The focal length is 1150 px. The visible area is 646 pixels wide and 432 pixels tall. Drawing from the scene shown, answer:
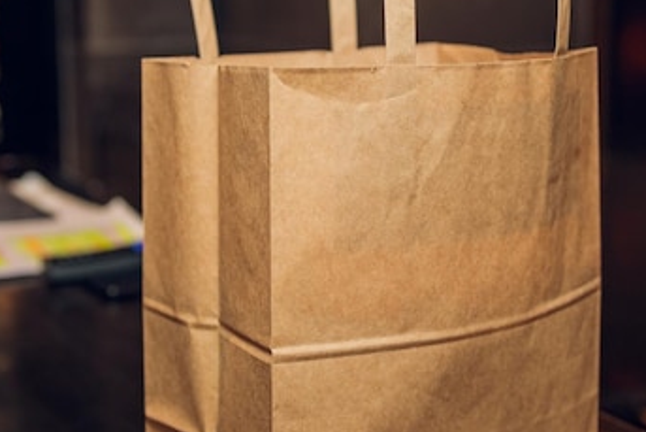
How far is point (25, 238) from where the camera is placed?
1.65 m

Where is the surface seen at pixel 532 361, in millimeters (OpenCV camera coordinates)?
(135, 94, 751)

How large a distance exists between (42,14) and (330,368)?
2718mm

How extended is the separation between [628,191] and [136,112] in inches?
59.2

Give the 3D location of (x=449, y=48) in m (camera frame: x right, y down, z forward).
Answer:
(0.10, -0.13, 0.88)

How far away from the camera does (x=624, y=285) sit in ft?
7.31

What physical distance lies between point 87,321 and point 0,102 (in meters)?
1.99

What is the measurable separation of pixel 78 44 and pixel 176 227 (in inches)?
100

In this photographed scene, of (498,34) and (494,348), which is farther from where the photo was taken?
(498,34)

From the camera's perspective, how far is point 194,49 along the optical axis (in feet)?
10.4

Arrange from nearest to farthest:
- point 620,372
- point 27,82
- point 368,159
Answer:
point 368,159 < point 620,372 < point 27,82

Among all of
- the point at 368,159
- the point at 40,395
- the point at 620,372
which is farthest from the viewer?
the point at 620,372

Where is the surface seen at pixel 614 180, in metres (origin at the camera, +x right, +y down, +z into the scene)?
(0.56, -0.07, 2.24)

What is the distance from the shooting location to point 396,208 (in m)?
0.67

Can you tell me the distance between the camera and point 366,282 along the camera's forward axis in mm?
668

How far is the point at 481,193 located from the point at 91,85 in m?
2.59

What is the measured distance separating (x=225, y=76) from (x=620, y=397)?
1.73m

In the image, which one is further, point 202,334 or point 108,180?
point 108,180

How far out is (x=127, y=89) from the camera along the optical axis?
3175mm

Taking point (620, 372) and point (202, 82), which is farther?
point (620, 372)

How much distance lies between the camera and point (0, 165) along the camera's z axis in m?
2.32

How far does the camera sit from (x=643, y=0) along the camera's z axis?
6.92ft

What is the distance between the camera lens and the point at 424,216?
0.68m
